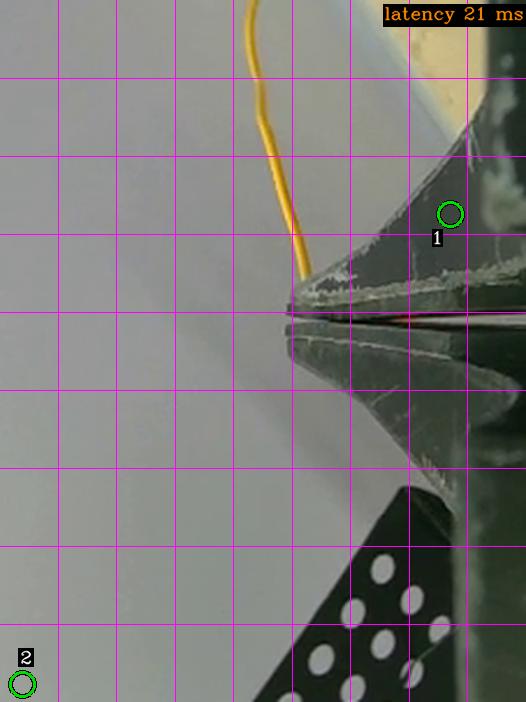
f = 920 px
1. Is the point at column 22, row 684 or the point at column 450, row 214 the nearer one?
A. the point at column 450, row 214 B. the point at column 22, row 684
A
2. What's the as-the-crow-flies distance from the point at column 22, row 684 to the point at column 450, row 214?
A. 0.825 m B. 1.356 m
A
